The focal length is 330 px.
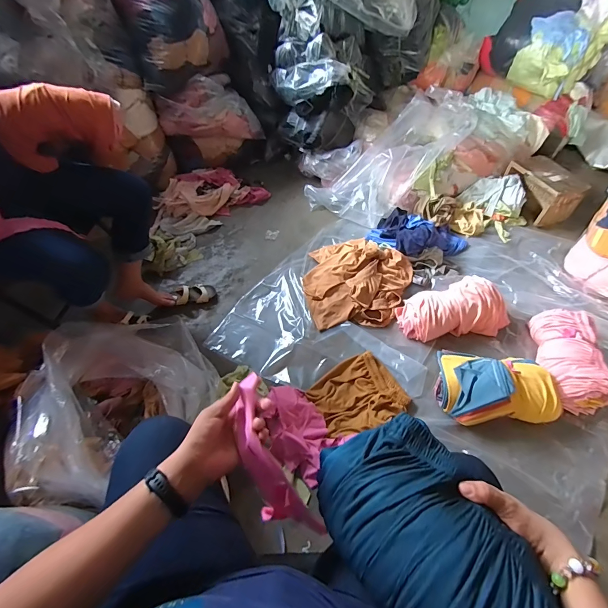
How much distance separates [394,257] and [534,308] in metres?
0.560

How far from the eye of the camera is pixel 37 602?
0.309m

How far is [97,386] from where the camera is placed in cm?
106.0

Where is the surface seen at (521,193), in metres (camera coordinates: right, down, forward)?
(1.039, -0.529, 1.581)

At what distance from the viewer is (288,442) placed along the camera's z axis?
952mm

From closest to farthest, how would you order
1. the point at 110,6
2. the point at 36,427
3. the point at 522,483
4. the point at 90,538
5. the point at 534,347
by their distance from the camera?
1. the point at 90,538
2. the point at 36,427
3. the point at 522,483
4. the point at 534,347
5. the point at 110,6

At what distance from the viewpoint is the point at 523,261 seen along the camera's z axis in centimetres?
142.7

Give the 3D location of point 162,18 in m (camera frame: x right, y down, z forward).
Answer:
(-0.653, -1.318, 1.535)

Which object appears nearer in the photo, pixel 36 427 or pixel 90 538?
pixel 90 538

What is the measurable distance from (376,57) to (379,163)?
29.42 inches

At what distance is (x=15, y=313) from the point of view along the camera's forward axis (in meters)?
1.231

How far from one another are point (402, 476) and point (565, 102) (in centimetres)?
229.4

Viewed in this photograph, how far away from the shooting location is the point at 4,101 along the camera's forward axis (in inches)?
32.95

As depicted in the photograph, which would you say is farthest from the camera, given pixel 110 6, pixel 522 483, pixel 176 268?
pixel 110 6

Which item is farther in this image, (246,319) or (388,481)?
(246,319)

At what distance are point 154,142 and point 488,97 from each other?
1.785 metres

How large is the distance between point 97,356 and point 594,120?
2752 mm

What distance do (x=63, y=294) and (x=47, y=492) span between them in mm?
795

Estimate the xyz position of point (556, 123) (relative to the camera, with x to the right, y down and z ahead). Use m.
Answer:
(1.369, -0.977, 1.789)

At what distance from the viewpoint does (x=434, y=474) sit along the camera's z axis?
1.287ft

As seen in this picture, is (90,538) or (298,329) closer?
(90,538)

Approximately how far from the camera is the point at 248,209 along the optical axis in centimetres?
172.8

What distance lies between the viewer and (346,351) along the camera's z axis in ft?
3.837
